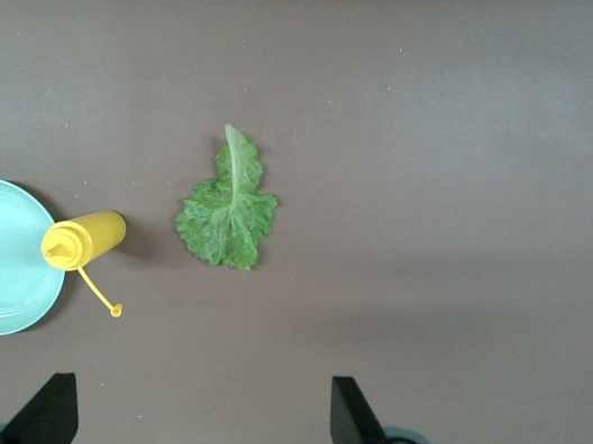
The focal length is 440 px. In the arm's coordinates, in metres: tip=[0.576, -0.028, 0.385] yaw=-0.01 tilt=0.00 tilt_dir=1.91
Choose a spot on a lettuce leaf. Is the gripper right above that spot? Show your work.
Lettuce leaf: pixel (225, 220)
Going straight down, the gripper lands at: (225, 242)
Gap right in the picture: about 0.000 m
Gap up in the picture: about 0.029 m
Picture right, in the arm's axes = (cos(yaw), sin(yaw)) = (cos(-0.01), sin(-0.01)) = (1.000, -0.010)
Picture up, in the arm's axes = (-sin(yaw), cos(yaw)) = (0.010, 1.000)
Move = gap right * picture right + gap up * picture up = 0.000 * (1.000, -0.010) + 0.029 * (0.010, 1.000) = (0.000, 0.029) m
New position = tip + move = (0.576, -0.028) + (0.000, 0.029) = (0.576, 0.001) m
Length of the move = sqrt(0.000^2 + 0.029^2) = 0.029 m
Lined up (within 0.02 m)? 0.029 >= 0.02, so no
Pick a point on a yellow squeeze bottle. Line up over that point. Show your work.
Yellow squeeze bottle: pixel (78, 240)
Going straight down, the gripper lands at: (225, 242)
Gap right in the picture: about -0.131 m
Gap up in the picture: about 0.025 m
Picture right, in the arm's axes = (cos(yaw), sin(yaw)) = (cos(-0.01), sin(-0.01)) = (1.000, -0.010)
Picture up, in the arm's axes = (-sin(yaw), cos(yaw)) = (0.010, 1.000)
Move = gap right * picture right + gap up * picture up = -0.131 * (1.000, -0.010) + 0.025 * (0.010, 1.000) = (-0.131, 0.026) m
New position = tip + move = (0.576, -0.028) + (-0.131, 0.026) = (0.445, -0.002) m
Length of the move = sqrt((-0.131)^2 + 0.026^2) = 0.134 m
Lined up already (within 0.02 m)? 0.134 >= 0.02, so no
